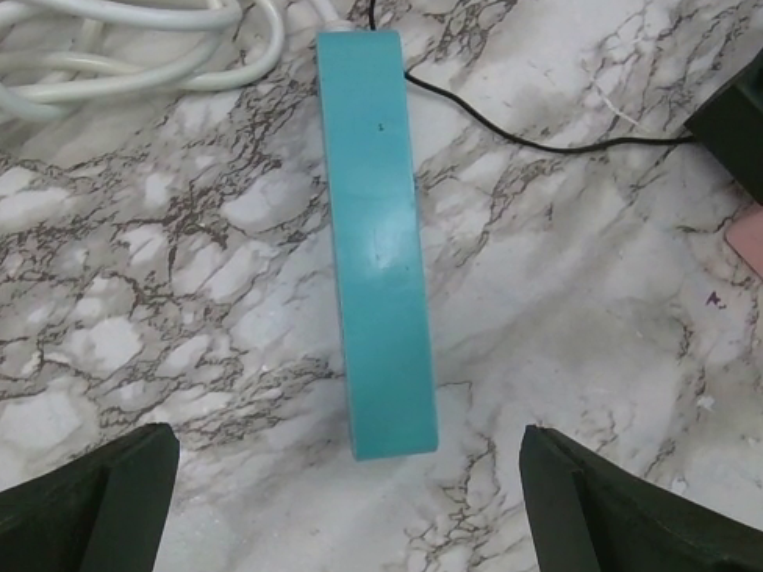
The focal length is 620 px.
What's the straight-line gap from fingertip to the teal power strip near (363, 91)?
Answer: My estimate: 13.7cm.
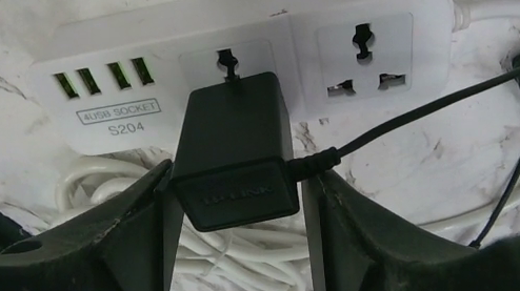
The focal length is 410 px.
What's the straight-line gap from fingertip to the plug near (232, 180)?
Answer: My estimate: 3.1cm.
